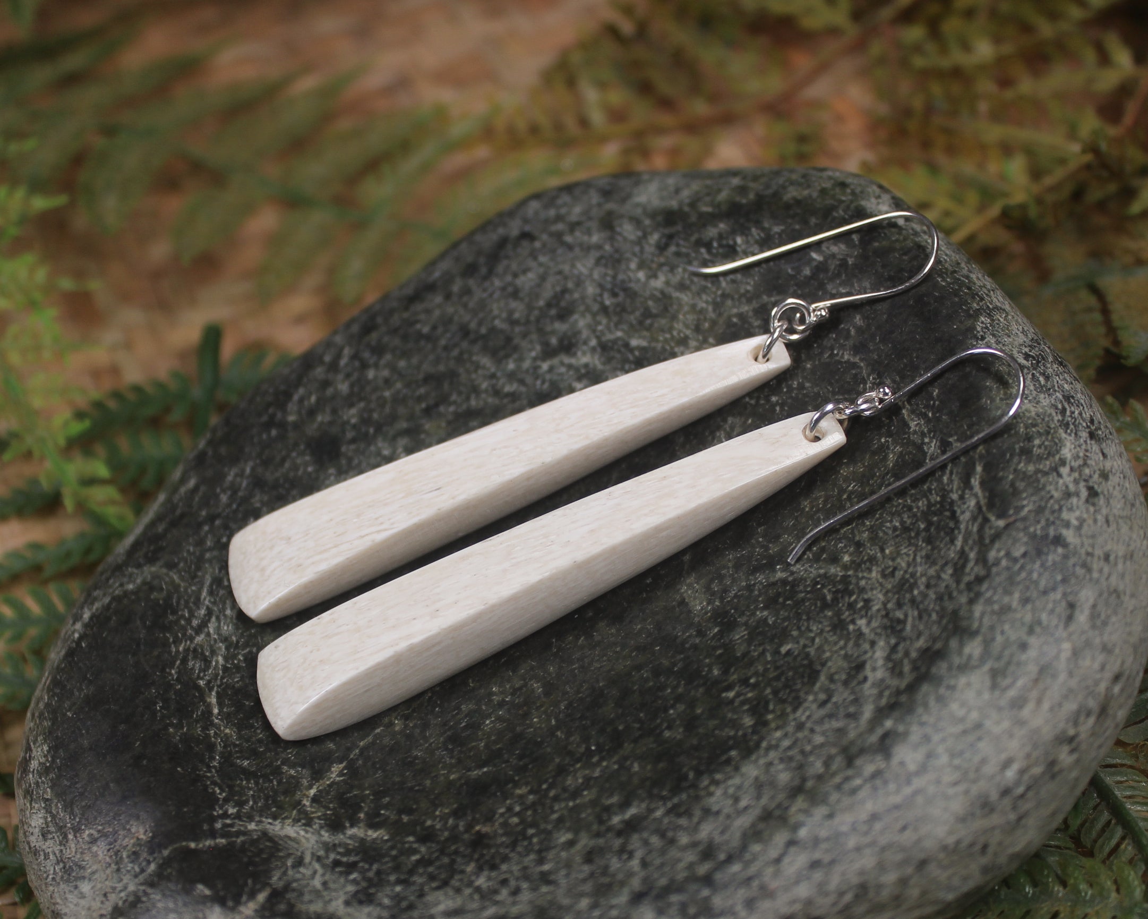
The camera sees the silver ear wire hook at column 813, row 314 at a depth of 119 mm.
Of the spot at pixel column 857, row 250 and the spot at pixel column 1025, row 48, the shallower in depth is the spot at pixel column 857, row 250.
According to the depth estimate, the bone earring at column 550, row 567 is 110 mm from the camera.
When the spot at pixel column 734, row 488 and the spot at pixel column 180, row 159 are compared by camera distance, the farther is the spot at pixel column 180, row 159.
